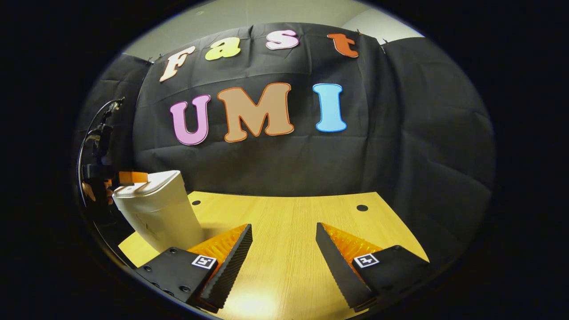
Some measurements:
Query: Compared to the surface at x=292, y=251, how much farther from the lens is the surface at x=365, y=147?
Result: approx. 27 centimetres
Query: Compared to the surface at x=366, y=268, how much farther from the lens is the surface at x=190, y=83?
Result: approx. 51 centimetres
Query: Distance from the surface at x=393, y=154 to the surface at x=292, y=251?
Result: approx. 72 centimetres
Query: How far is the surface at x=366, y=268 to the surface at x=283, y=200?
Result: approx. 59 centimetres
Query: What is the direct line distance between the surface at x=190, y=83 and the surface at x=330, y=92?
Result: approx. 77 centimetres
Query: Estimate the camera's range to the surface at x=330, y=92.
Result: approx. 55 centimetres
